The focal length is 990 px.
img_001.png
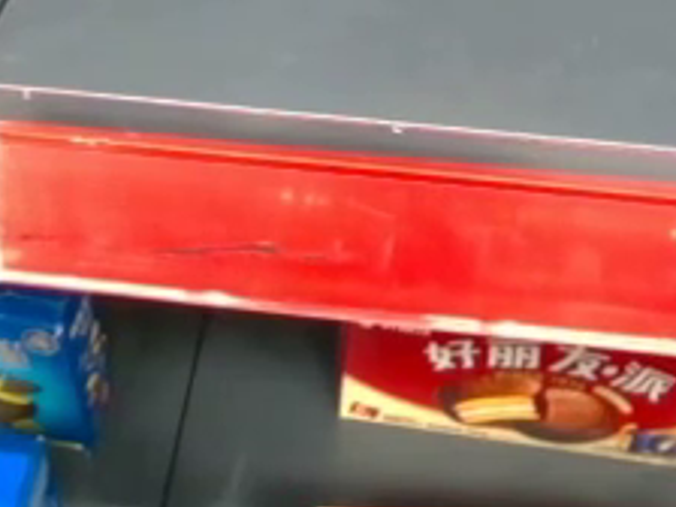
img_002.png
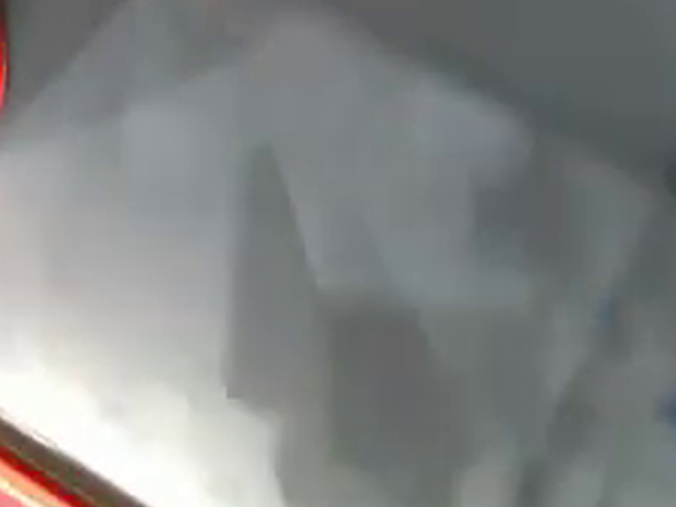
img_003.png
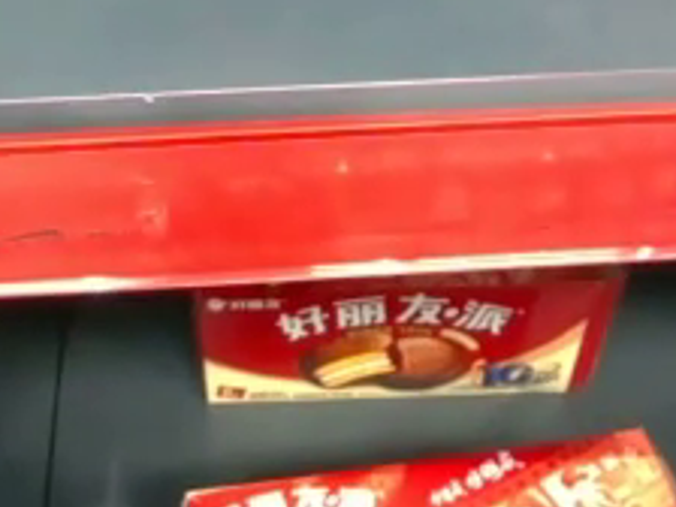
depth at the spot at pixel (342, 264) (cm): 25.6
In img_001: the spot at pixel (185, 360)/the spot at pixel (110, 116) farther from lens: spot at pixel (185, 360)
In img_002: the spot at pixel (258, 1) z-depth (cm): 29.9
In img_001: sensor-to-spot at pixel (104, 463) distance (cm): 65.1
